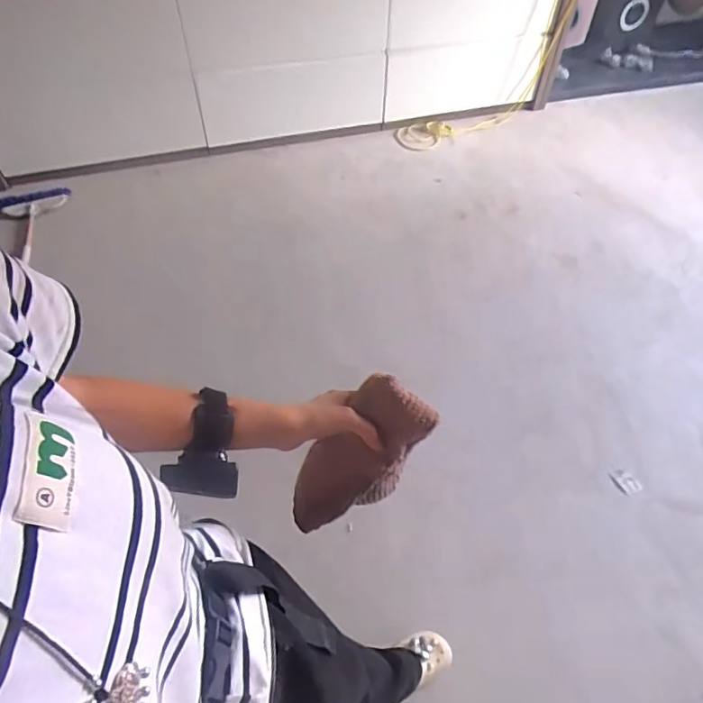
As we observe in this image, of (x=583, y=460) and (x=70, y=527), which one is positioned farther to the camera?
(x=583, y=460)

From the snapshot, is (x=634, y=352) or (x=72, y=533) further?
(x=634, y=352)

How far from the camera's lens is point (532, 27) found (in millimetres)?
2360

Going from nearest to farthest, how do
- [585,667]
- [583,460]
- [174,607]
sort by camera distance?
[174,607]
[585,667]
[583,460]

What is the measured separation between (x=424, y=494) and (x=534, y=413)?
1.582ft

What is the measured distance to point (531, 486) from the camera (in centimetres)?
155.3

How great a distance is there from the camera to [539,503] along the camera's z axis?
1.515 meters

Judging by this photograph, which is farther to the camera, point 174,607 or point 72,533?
point 174,607

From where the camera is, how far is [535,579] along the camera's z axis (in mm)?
1395

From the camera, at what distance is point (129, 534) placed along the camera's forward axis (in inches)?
9.46

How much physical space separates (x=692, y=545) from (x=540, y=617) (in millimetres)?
475

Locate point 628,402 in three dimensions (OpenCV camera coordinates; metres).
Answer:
(0.936, 0.172, 1.705)

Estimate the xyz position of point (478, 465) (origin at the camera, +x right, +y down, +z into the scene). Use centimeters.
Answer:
(40.2, 36.2, 160.1)

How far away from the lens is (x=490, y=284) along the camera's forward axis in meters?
2.078

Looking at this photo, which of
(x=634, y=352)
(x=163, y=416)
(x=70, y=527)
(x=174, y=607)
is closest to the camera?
(x=70, y=527)

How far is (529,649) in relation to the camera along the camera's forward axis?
129.1 cm

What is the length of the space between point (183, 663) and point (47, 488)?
166 millimetres

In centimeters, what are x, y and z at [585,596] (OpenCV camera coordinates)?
(62.2, 65.0, 134.2)

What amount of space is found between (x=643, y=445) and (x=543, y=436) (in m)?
0.301

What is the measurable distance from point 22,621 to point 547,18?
2.823 meters

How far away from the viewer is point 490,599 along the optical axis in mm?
1373

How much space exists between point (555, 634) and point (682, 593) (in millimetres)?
353

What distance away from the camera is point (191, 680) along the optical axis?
0.316 meters
